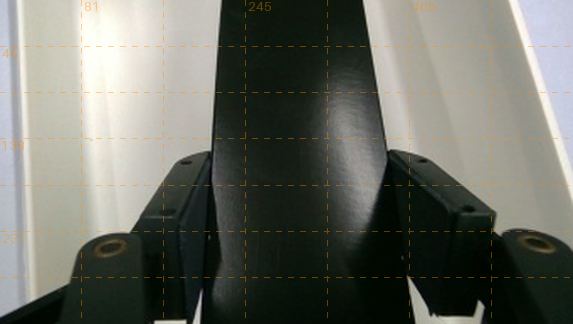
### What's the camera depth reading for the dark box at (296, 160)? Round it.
9 cm

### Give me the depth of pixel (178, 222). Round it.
7 cm

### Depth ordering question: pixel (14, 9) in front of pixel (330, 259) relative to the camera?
No

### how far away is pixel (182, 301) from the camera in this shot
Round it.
7 cm

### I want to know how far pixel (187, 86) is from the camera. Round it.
20 cm

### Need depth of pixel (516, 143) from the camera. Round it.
16 cm

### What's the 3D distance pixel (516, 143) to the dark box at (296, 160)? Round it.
12 cm

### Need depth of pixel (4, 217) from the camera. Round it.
16 cm

